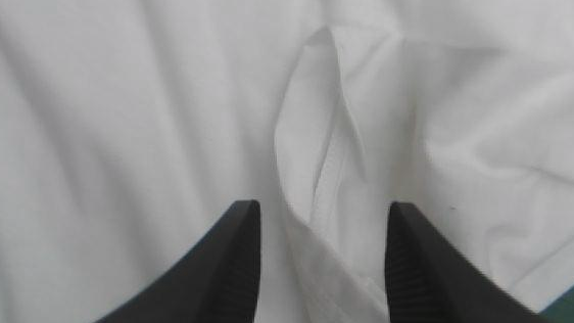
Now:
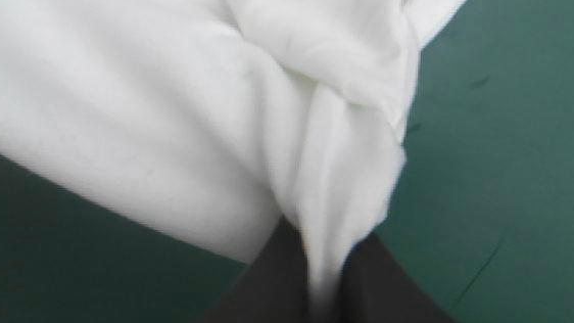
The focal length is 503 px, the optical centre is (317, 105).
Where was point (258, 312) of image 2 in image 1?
on the gripper
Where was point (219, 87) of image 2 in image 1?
out of view
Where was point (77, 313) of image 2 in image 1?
out of view
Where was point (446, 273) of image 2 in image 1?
out of view
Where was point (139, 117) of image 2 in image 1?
out of view
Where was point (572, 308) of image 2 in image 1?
out of view
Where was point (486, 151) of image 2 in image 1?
out of view
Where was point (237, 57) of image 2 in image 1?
out of view
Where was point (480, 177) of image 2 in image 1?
out of view
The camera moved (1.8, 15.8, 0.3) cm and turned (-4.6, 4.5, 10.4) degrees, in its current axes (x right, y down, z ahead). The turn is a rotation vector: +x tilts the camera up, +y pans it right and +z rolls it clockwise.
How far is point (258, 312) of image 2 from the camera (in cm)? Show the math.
Match in image 1: it moves with the camera, so can't triangulate
Depth by eye ≈ 7.4 cm
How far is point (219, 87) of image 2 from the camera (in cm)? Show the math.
Match in image 1: out of view, so can't triangulate
Depth by eye ≈ 17.7 cm
